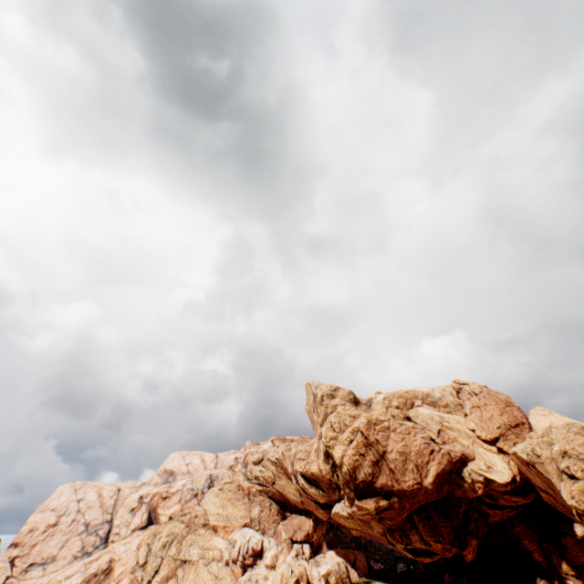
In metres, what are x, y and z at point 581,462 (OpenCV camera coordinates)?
(33.33, 19.58, 33.59)

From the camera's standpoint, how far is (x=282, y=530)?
73875 millimetres

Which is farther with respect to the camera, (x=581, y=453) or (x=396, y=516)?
(x=396, y=516)

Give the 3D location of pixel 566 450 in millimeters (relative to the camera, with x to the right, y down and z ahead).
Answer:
(34041, 19654, 36250)

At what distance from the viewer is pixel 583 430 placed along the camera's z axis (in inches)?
1609

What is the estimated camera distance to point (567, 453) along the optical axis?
36094 millimetres

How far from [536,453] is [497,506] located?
1888cm

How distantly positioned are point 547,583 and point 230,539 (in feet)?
228

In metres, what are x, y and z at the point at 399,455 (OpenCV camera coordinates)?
(18.37, 28.06, 50.03)

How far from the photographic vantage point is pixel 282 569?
205 feet

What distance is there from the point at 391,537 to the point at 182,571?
5791 cm

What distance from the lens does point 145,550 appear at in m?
79.1

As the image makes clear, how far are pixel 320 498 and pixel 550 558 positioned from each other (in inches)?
1699

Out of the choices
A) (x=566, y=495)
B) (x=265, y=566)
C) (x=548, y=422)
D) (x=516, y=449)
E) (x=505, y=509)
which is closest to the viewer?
(x=566, y=495)

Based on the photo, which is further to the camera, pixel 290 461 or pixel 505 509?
pixel 290 461

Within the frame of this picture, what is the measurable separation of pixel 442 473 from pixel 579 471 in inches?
779

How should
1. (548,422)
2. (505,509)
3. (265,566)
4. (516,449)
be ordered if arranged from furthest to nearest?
(265,566), (548,422), (505,509), (516,449)

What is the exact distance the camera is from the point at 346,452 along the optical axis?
52.8m

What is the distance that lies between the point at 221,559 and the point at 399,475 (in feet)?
203

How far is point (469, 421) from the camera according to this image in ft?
193

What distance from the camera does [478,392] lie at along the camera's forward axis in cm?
6500

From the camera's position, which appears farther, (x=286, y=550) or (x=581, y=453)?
(x=286, y=550)

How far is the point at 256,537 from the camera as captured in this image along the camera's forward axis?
253 feet
